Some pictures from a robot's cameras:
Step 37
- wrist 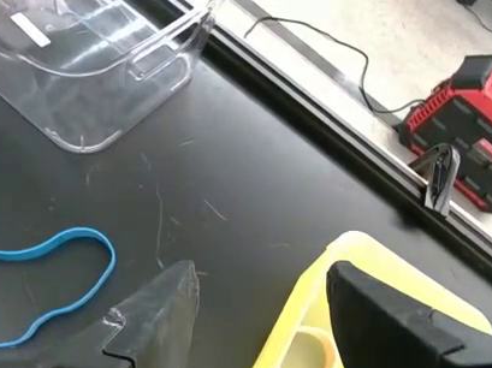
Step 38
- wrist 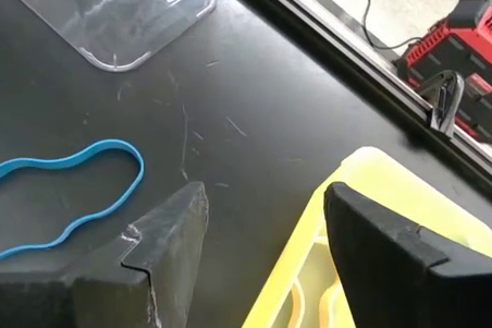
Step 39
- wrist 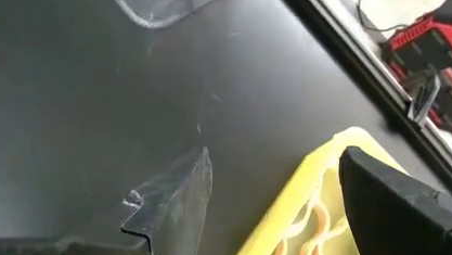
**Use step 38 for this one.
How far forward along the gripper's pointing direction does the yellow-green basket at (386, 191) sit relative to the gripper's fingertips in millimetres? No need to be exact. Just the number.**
136

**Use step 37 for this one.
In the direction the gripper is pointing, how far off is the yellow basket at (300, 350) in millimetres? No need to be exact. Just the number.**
135

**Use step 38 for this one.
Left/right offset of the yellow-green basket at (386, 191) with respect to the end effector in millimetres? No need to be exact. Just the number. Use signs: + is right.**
+100

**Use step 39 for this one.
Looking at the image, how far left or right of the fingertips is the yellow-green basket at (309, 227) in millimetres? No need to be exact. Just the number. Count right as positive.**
+46

